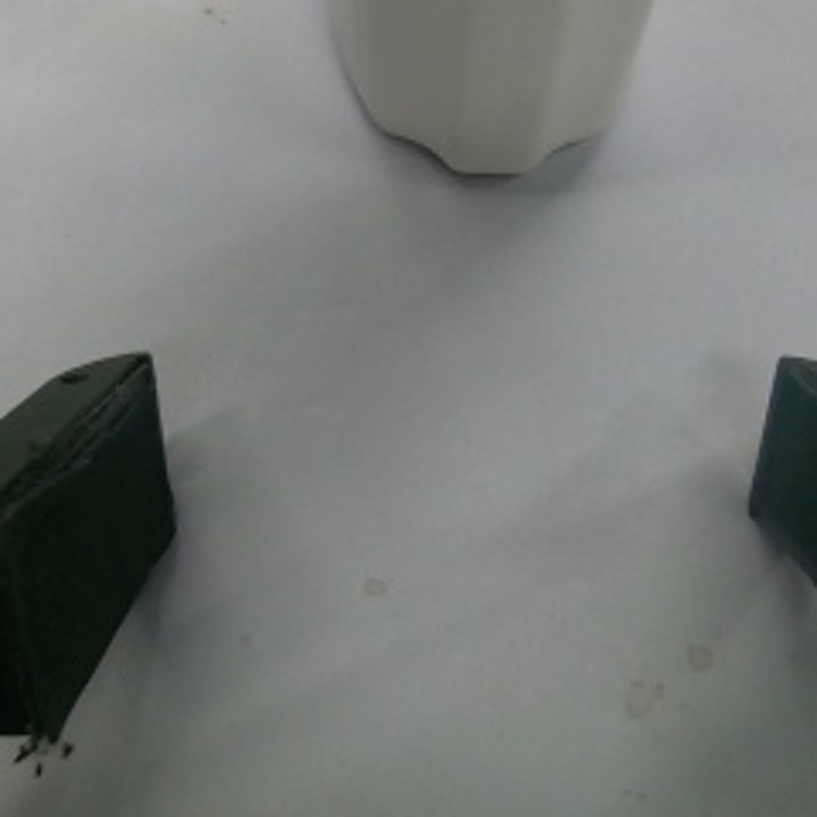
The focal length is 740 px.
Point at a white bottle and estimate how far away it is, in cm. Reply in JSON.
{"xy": [488, 76], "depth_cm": 10.9}
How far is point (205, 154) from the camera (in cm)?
12.7
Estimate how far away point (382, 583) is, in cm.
9.9
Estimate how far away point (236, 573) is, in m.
0.099
